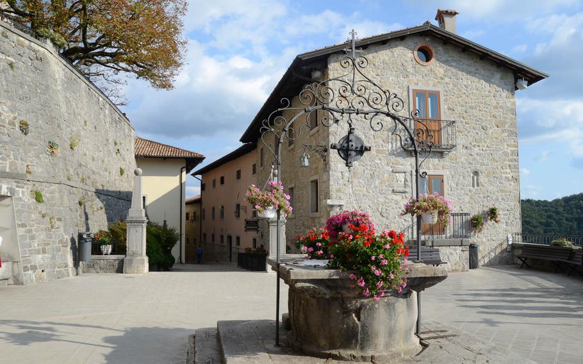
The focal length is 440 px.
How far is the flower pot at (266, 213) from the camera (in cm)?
610.2
